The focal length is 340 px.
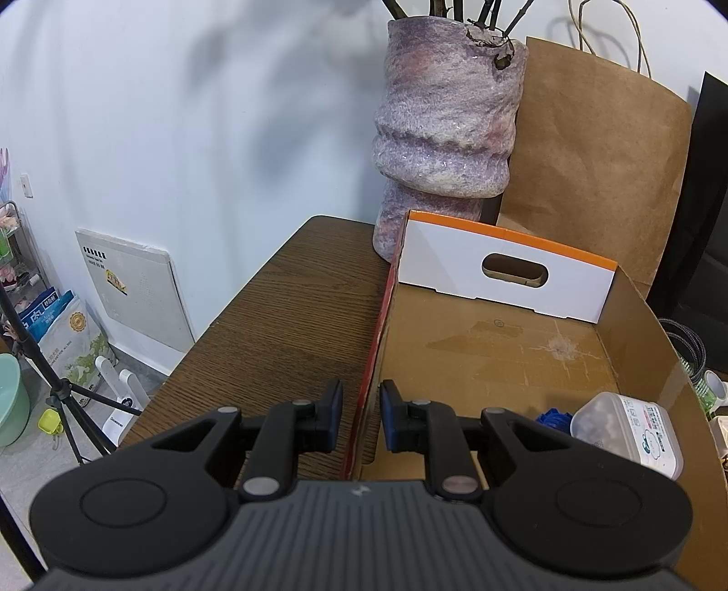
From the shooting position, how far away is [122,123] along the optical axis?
46.6cm

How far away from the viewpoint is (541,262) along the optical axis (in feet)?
0.960

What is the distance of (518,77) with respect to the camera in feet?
0.720

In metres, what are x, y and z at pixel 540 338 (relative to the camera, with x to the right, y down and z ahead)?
(0.166, 0.033, 0.286)

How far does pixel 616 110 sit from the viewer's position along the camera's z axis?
0.224m

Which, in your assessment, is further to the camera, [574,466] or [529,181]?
[529,181]

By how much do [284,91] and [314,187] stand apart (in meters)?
0.144

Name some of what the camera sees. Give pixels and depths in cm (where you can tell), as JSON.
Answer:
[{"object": "cardboard box", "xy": [501, 355], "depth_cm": 26.7}, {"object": "clear lidded container", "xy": [633, 432]}]

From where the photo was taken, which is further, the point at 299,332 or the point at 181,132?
the point at 181,132

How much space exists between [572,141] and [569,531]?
0.345 metres

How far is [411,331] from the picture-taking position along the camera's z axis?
11.09 inches

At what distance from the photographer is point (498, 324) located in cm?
29.6

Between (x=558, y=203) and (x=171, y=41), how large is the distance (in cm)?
59.5

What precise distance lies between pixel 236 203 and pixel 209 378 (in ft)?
1.194

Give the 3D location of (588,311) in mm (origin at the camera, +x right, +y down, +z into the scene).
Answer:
(238, 9, 301)

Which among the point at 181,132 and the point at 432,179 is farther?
the point at 181,132

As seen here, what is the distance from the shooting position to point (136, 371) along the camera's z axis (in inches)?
40.88

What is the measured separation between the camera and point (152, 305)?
2.456ft
